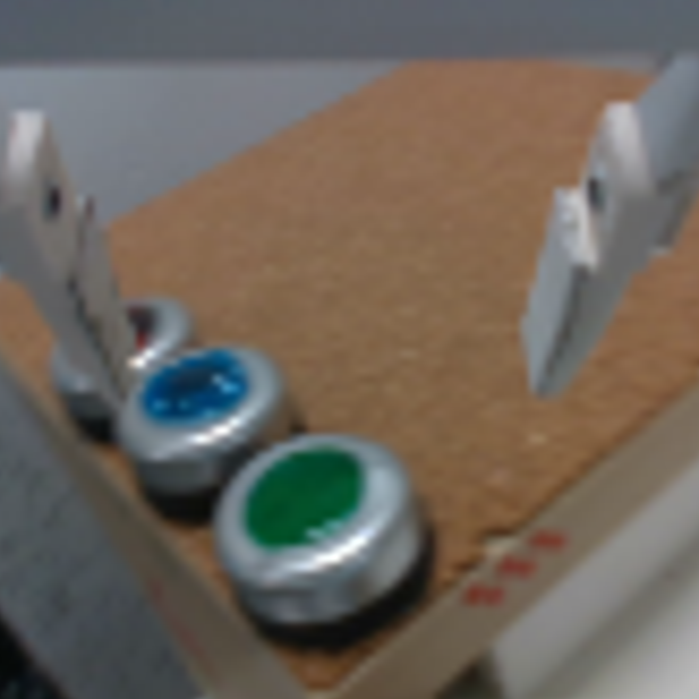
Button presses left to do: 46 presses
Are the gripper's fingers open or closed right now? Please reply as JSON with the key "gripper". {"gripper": "open"}
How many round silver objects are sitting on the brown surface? There are three of them.
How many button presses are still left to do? 46 presses
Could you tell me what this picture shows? A gripper's two pale fingers reach over a brown board where a few round silver objects with coloured tops sit in a row near the edge.
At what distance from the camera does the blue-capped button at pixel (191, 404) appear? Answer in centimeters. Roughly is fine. 34 cm
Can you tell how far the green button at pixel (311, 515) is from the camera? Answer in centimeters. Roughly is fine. 28 cm
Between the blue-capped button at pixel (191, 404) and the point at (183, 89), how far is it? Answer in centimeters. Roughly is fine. 92 cm
